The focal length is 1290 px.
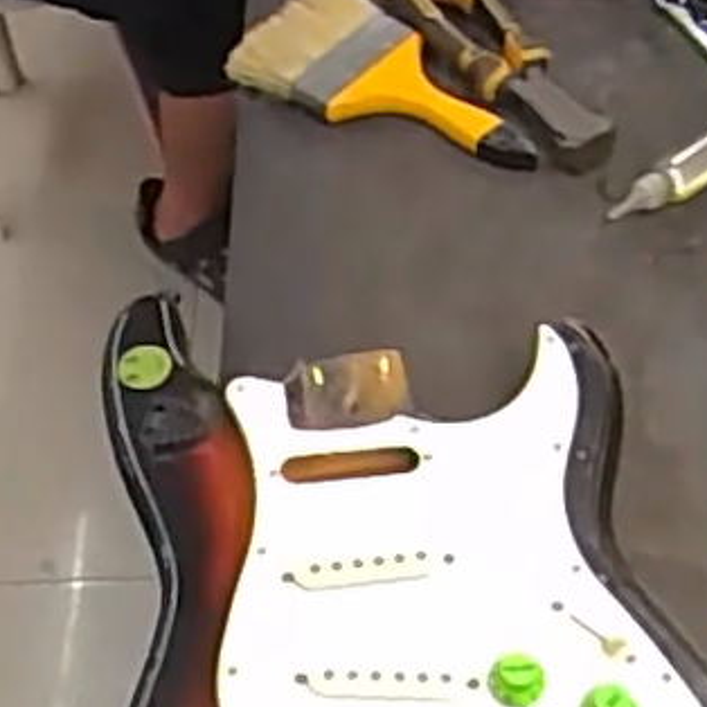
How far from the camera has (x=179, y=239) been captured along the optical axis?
175.7 centimetres

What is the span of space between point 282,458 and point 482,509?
104 millimetres

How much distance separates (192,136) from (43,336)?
2.060ft

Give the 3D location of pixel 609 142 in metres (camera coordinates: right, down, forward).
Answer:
(0.165, -0.135, 0.834)

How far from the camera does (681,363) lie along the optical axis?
0.753 m

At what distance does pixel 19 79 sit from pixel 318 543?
167.7 cm

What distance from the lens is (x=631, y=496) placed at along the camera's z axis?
695mm

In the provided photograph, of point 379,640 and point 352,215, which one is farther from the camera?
point 352,215

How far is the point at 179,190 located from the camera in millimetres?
1693

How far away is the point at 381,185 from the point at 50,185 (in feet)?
4.138

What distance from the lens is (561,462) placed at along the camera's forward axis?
63.6 cm

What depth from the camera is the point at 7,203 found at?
6.770ft

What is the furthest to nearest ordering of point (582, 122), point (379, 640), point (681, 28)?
point (681, 28), point (582, 122), point (379, 640)

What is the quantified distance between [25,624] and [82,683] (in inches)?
4.12

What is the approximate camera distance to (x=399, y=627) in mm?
578

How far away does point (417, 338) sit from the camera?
0.824m

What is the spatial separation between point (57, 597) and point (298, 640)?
1039 millimetres

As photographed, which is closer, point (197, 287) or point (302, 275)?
point (302, 275)

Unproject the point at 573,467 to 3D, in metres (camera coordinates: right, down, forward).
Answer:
(0.110, 0.057, 0.641)

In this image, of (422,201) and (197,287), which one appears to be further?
(197,287)

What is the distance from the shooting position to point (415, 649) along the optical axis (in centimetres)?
56.9

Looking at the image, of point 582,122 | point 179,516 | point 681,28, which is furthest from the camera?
point 681,28

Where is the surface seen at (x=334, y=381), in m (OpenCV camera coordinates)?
(-0.010, 0.016, 0.709)
